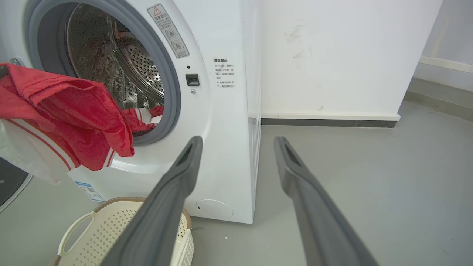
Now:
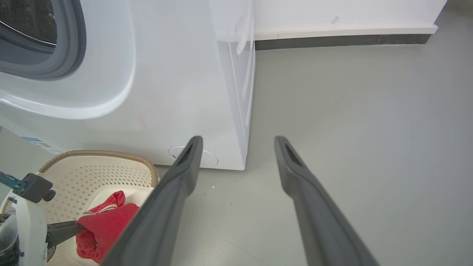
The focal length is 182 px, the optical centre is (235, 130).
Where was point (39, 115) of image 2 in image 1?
[108, 168]
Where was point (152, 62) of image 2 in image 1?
[210, 147]
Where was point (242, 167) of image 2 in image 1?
[251, 221]
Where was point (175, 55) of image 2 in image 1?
[225, 145]
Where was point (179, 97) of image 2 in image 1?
[219, 166]
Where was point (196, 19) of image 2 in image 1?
[241, 132]
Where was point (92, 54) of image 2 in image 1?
[171, 137]
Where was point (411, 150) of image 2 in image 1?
[386, 213]
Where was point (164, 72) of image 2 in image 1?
[215, 153]
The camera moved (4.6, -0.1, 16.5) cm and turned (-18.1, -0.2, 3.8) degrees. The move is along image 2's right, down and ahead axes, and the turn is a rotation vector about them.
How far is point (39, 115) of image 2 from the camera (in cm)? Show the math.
In image 1: (108, 168)
Lens distortion: too large to triangulate
Depth by eye ~ 35.1 cm
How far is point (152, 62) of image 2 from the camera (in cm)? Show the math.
In image 1: (210, 147)
Lens distortion: small
Without the rotation = (210, 147) rotated by (18.1, 0.2, -3.8) degrees = (209, 90)
Shift in x = 209 - 152 = 57 px
Pixels from centre = 209 - 235 = -26 px
Depth = (focal length * move right - pixels from centre * move ahead) / shift = (182 * 4.6 - (-26) * 16.5) / 57 = (837.2 - (-429)) / 57 = 1266.2 / 57 = 22.2 cm
